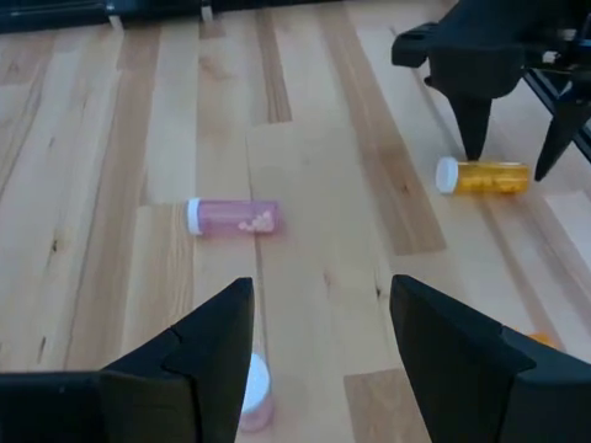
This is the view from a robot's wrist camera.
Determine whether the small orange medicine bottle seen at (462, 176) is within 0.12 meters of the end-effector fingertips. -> no
